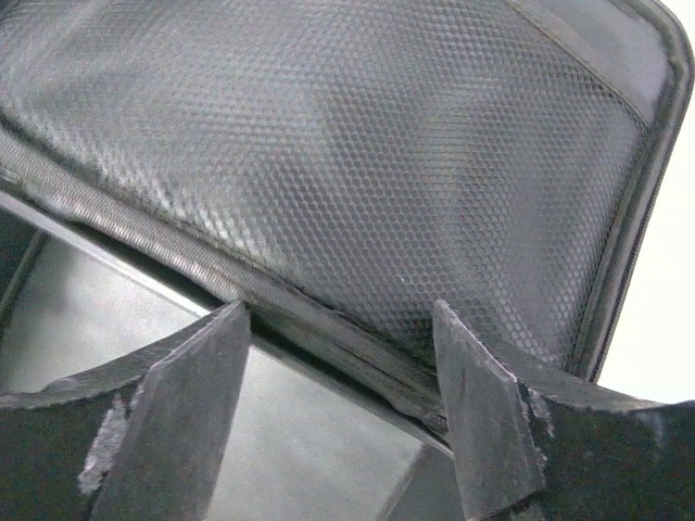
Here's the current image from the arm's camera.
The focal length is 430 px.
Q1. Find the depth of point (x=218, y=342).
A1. Approx. 11.5 cm

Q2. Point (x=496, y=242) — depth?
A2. Approx. 16.7 cm

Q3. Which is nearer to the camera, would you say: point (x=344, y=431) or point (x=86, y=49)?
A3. Point (x=86, y=49)

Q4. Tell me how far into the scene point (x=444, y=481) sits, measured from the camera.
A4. Approx. 23.7 cm

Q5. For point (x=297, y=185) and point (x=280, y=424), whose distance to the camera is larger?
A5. Point (x=280, y=424)

